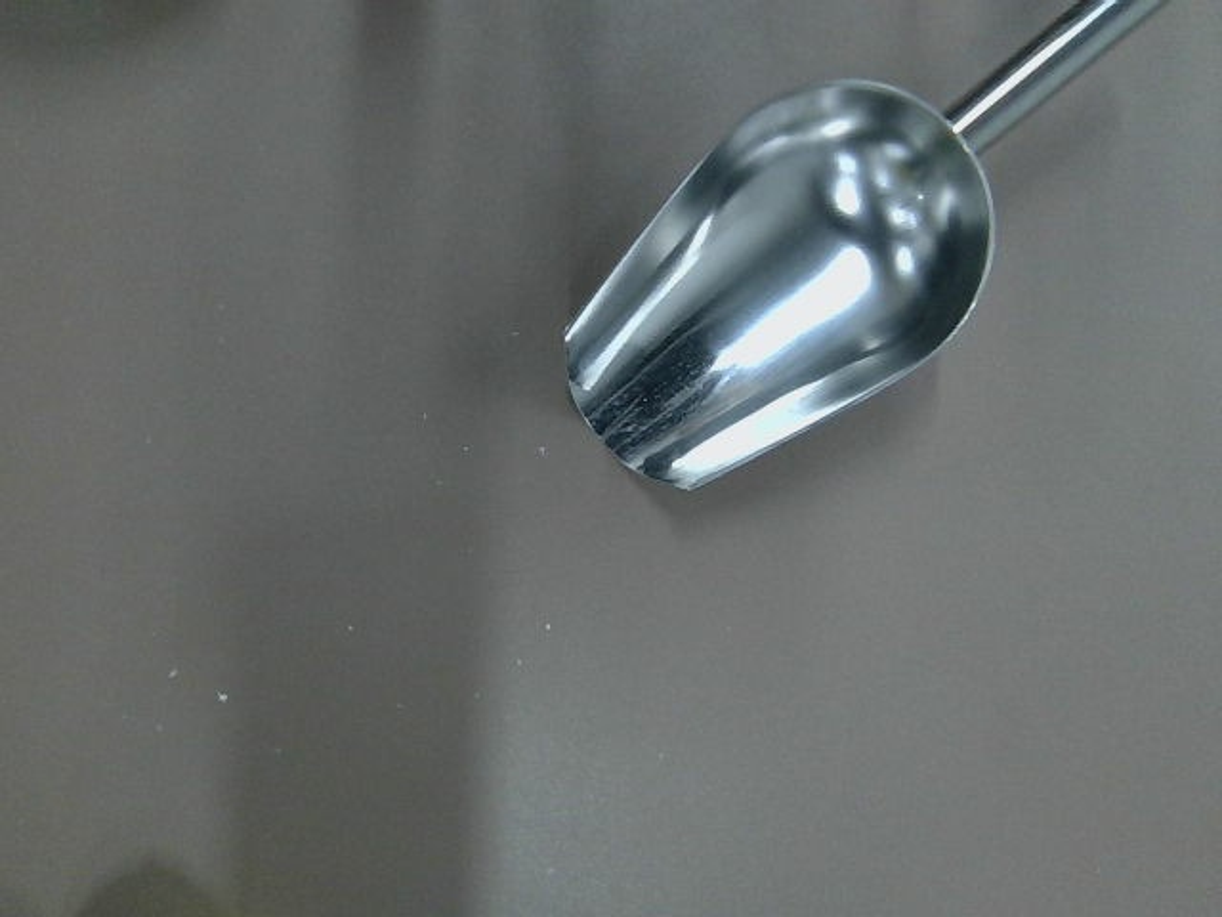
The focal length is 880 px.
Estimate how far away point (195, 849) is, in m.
0.312
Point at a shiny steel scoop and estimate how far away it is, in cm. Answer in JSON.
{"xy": [783, 287], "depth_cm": 29.5}
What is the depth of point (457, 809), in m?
0.314
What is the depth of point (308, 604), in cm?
31.4
